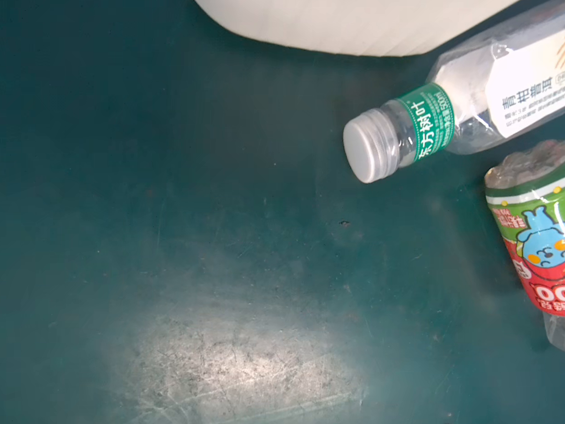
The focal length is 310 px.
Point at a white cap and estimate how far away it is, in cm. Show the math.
Pixel: (371, 145)
Edges: (346, 154), (397, 136)
Apparent size = √((397 - 346)² + (154 - 136)²) = 54 px
Physical size ≈ 3.4 cm
Depth = focal length · physical size / apparent size = 310 · 3.4 / 54 = 19.5 cm
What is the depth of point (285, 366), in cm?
23.4
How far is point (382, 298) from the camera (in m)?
0.247
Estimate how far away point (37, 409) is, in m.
0.194
